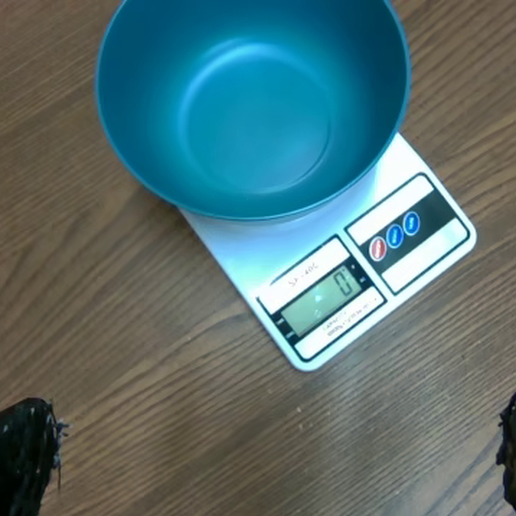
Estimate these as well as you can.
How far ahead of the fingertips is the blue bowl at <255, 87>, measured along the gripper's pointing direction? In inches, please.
About 10.3 in, forward only.

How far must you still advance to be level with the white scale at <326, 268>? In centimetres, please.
Looks like 20.3 cm.

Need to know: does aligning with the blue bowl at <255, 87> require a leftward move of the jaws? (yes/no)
Yes

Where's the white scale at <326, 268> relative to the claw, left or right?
Right!

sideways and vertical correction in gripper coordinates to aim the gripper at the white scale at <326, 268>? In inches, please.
Move 1.1 in right and 2.7 in down.

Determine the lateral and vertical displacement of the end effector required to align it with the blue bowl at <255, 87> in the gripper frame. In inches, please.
Shift 0.7 in left and 1.5 in up.

